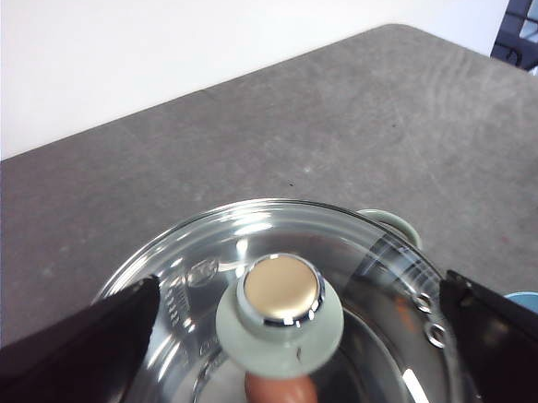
<question>If the lid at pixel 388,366 rolls and bumps the egg at pixel 275,399, does the egg at pixel 275,399 get pushed left or right as the camera sees it?</question>
<answer>Left.</answer>
<question>With the origin at the egg at pixel 275,399 and x increasing to the left in the image, is the lid's x coordinate positive or negative?</question>
<answer>Negative.</answer>
